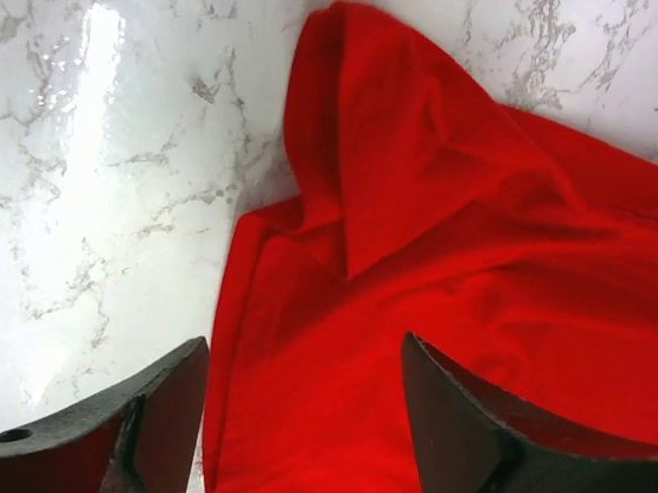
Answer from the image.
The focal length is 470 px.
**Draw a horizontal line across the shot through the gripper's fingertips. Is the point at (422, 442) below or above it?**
below

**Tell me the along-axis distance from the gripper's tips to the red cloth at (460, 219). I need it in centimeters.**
10.0 centimetres

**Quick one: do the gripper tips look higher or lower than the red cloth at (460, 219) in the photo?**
lower

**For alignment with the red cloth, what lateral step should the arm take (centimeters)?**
8.2 centimetres right

